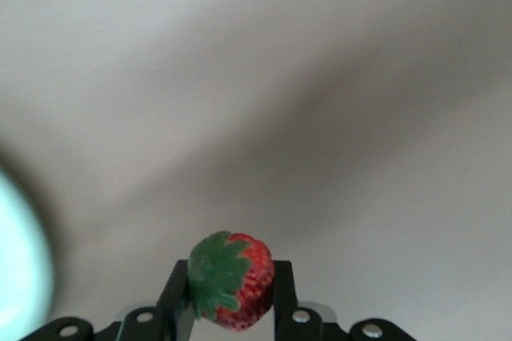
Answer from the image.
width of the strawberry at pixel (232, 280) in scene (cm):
3.0
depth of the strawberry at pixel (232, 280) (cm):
13.6
